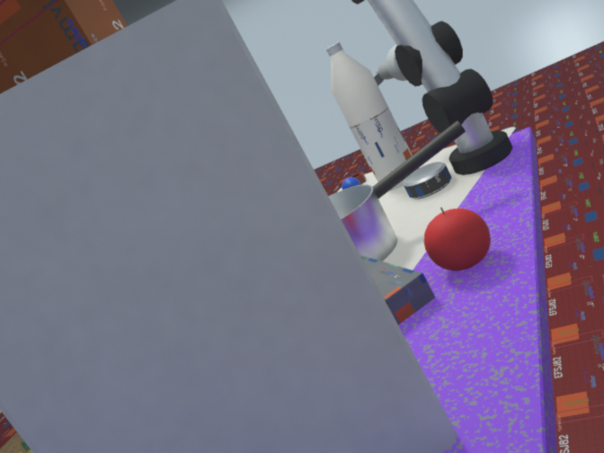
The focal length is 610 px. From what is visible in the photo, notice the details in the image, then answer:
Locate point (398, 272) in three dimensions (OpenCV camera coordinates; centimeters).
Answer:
(12.4, 6.0, 78.7)

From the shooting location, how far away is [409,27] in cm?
108.6

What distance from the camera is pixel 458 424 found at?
537 millimetres

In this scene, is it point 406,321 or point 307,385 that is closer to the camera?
point 307,385

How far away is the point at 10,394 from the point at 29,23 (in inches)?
10.29

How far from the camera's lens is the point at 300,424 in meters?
0.472

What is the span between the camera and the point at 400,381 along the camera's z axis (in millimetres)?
496

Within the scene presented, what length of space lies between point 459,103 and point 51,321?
83.6cm

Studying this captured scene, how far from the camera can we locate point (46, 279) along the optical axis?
1.320 feet

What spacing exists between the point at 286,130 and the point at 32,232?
0.187 metres

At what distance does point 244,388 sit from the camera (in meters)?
0.455

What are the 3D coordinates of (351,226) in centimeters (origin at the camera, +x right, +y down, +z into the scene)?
(7.5, 0.1, 92.2)

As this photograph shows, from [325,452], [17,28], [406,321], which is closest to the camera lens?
[17,28]

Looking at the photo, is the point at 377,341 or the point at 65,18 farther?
the point at 377,341

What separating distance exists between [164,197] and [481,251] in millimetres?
464

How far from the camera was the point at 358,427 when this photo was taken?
1.603ft

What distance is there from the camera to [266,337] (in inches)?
17.94
